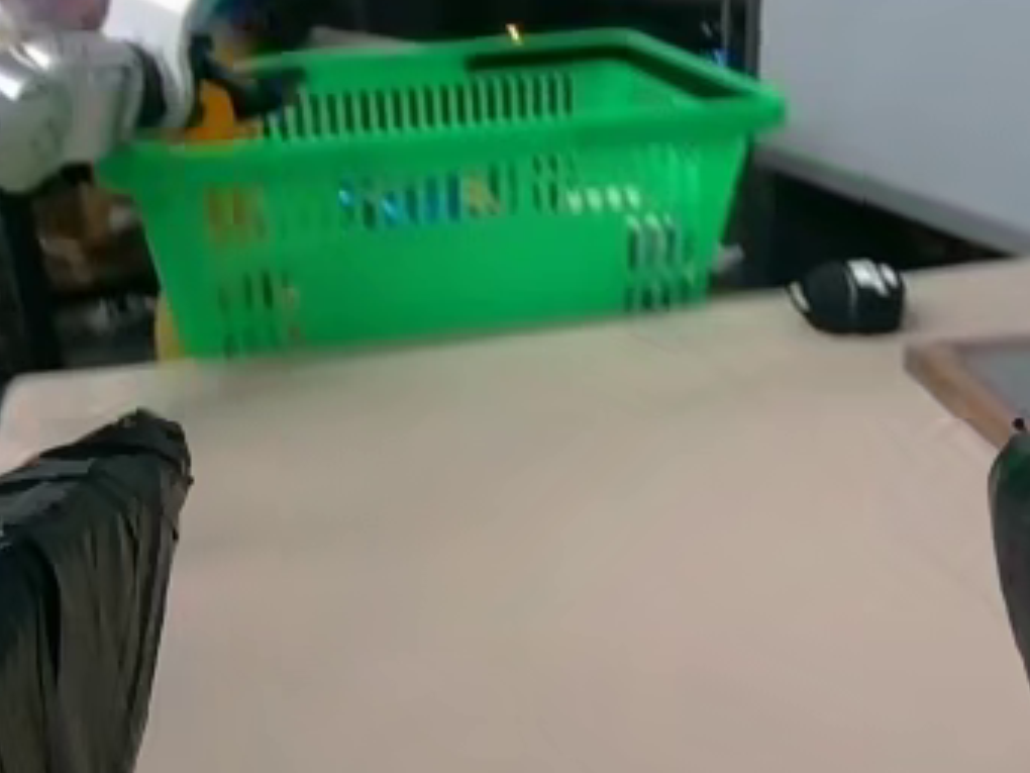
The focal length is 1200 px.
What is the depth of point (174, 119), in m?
0.644
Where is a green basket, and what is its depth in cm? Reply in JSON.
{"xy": [471, 186], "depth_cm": 68.1}
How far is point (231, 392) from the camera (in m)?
0.614
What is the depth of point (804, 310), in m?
0.687
